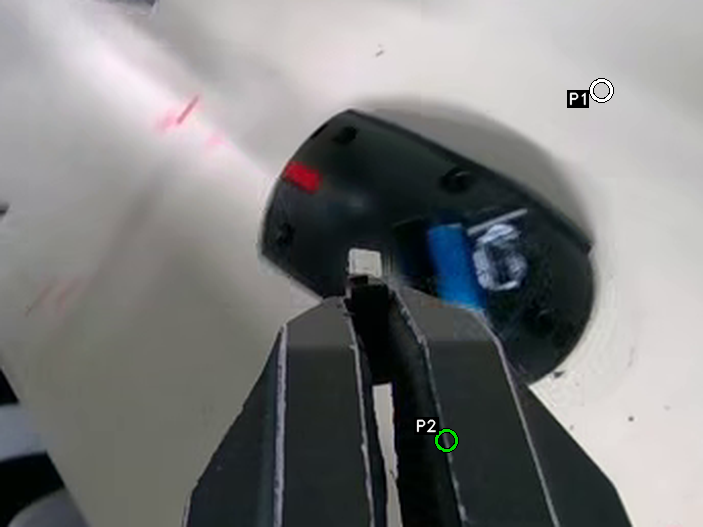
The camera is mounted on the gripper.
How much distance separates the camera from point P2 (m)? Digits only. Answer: 0.068
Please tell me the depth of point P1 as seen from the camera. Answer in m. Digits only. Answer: 0.232
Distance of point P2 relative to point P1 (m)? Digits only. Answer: 0.187
